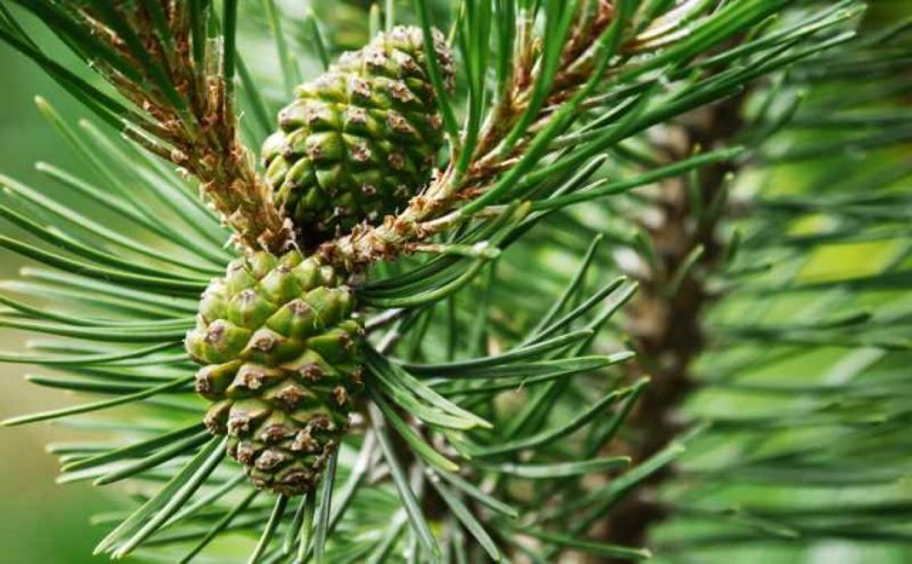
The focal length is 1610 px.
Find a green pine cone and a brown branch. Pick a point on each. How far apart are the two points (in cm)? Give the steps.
Green pine cone: at (278, 365), depth ≈ 27.9 cm
Brown branch: at (677, 309), depth ≈ 42.3 cm
Gap across the image ≈ 8.9 cm
Depth gap = 42.3 - 27.9 = 14.4 cm
Distance = √(gap across the image² + depth gap²) = √(8.9² + 14.4²) = 16.9 cm
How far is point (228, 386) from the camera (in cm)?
28.0
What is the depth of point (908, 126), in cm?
39.9
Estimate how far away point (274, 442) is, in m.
0.279
